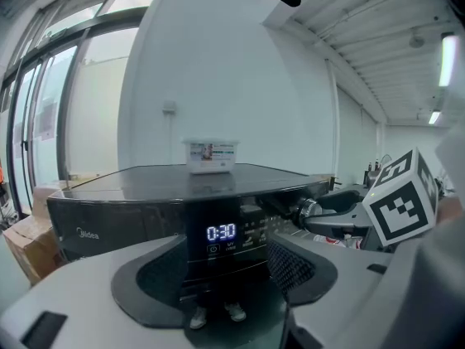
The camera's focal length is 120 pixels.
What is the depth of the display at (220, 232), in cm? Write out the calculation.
Real span ≈ 3.8 cm
Edges: (207, 235), (235, 230)
Apparent span = sqrt((235 - 207)^2 + (235 - 230)^2) = 28 px
Distance = focal length * real span / apparent span = 120 * 3.8 / 28 = 16.3 cm
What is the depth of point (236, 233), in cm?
16.7
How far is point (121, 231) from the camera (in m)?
0.12
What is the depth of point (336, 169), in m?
1.45
